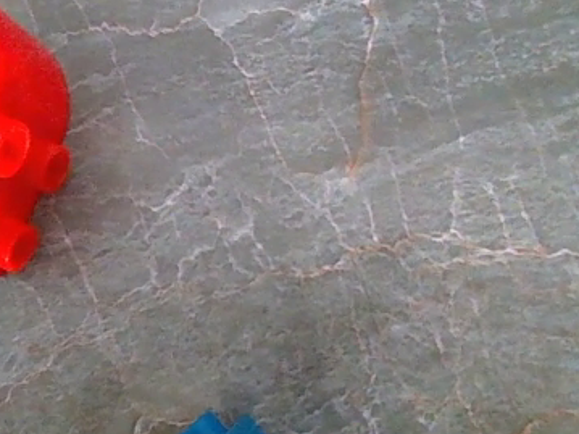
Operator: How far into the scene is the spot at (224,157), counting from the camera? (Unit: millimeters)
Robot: 120
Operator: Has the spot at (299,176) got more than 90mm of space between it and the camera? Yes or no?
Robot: Yes
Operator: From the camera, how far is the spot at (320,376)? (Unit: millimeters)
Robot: 114
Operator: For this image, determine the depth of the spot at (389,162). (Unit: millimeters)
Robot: 117
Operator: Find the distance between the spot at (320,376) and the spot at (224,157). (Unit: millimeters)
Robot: 44
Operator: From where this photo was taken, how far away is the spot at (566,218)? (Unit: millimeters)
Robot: 114
